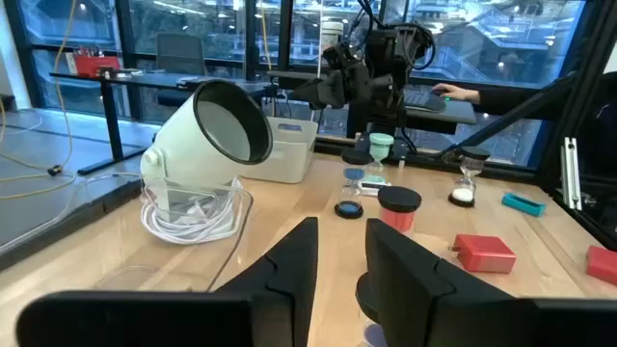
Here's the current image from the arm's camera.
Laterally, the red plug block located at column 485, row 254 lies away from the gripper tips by 7.8 inches right.
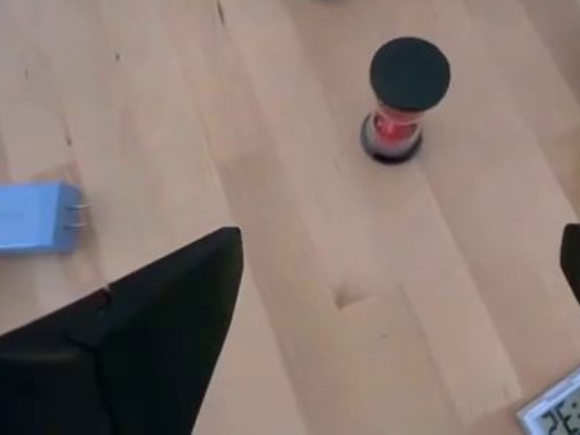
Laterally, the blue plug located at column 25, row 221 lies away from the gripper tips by 9.1 inches left.
